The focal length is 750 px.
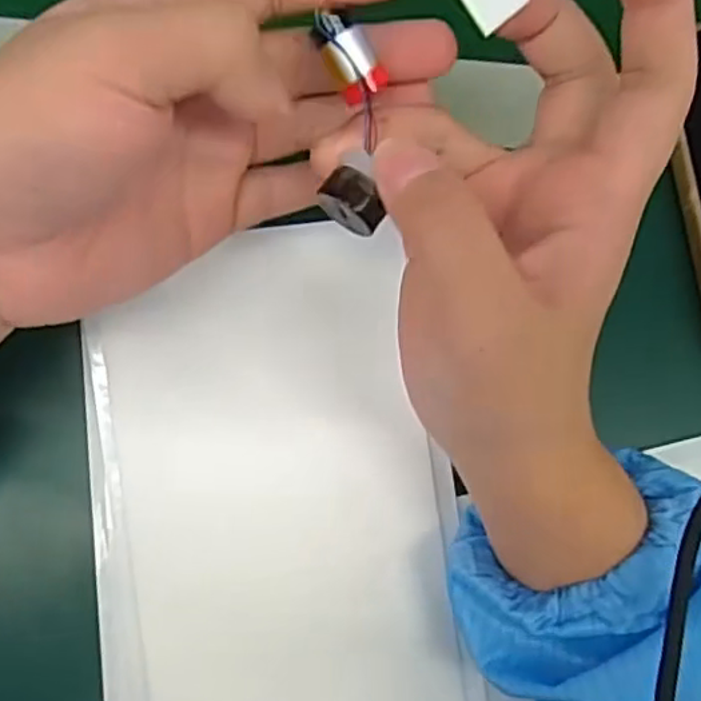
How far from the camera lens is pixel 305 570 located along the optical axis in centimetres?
31.9

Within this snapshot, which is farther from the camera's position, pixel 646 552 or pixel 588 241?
pixel 646 552

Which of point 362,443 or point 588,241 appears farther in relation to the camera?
point 362,443

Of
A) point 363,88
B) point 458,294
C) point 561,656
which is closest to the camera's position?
point 458,294

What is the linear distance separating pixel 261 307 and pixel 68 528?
0.123 m

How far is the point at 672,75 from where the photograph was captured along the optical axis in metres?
0.227

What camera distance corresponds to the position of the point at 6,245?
19.5cm

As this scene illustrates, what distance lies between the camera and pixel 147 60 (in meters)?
0.185

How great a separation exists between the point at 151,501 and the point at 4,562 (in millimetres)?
64

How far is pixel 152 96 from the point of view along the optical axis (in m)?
0.191

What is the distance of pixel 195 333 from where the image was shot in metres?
0.318

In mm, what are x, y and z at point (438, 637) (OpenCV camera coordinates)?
(39, 127, 325)

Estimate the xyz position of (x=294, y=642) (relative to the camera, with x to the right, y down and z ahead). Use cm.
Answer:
(-2.4, 12.6, 31.3)

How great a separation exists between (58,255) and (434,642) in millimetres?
228

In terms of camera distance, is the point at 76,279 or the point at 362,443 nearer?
the point at 76,279

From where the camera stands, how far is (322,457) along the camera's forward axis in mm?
326

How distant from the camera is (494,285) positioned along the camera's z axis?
0.213 metres

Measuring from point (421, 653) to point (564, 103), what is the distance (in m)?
0.225

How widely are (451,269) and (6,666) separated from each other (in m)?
0.236

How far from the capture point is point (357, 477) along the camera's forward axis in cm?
32.6

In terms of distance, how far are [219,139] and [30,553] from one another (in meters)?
0.182

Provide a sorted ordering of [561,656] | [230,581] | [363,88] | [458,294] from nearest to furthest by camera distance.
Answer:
[458,294] < [363,88] < [561,656] < [230,581]

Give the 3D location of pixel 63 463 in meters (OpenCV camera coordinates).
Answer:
(-0.120, 0.047, 0.302)
